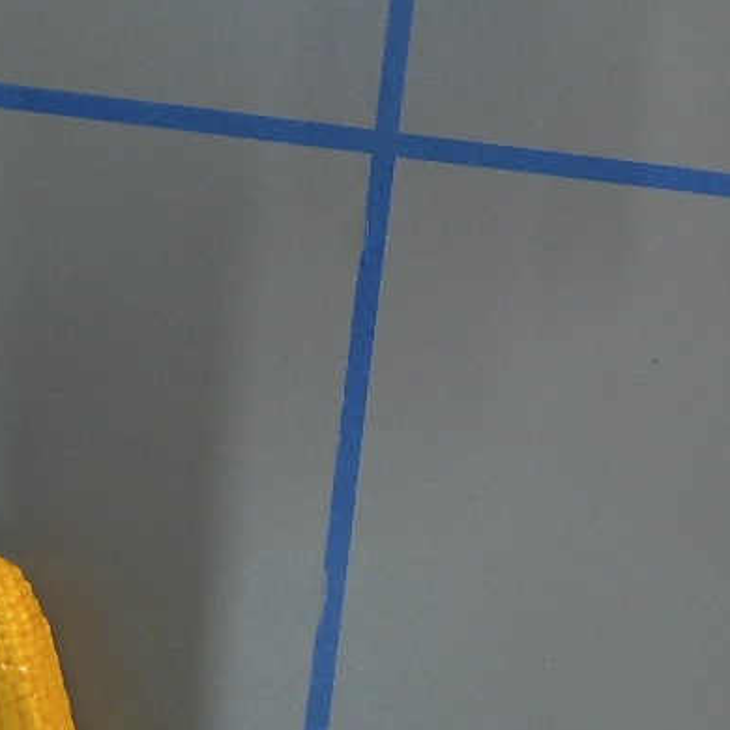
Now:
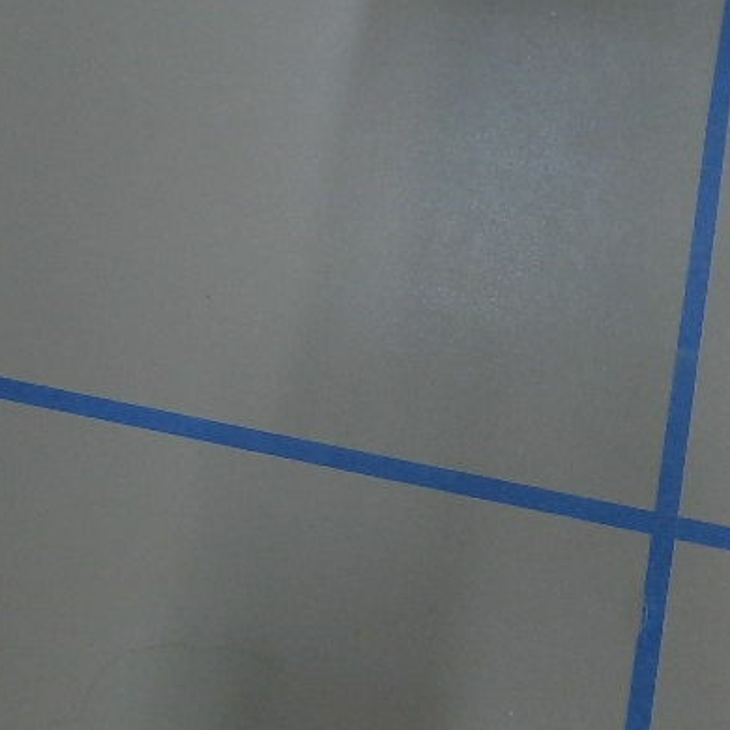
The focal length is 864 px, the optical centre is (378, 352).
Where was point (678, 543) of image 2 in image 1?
[398, 160]
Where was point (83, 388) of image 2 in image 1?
out of view
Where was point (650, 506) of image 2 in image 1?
[370, 124]
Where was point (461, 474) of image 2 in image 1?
[169, 106]
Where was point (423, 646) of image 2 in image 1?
[145, 285]
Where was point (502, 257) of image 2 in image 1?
out of view
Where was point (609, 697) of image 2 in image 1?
[333, 315]
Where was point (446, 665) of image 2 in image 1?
[169, 301]
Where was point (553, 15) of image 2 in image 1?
out of view
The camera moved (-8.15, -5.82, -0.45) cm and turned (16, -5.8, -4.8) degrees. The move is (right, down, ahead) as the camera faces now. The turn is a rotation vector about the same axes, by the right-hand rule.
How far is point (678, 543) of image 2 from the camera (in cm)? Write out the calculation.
Match in image 1: (398, 160)
Lens distortion: small
Corrected for the turn = (398, 160) rotated by (-16, 5.8, 4.8) degrees = (491, 410)
Parallax in x = 491 - 678 = -187 px
Pixels from centre = 491 - 378 = 113 px
Depth = (focal length * move right - pixels from centre * move ahead) / parallax = (864 * (-8.15) - 113 * (-0.45)) / (-187) = (-7041.6 - (-50.85)) / (-187) = -6990.75 / (-187) = 37.4 cm
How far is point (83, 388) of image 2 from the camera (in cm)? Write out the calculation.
Match in image 1: out of view, so can't triangulate
Depth by eye ≈ 40.4 cm
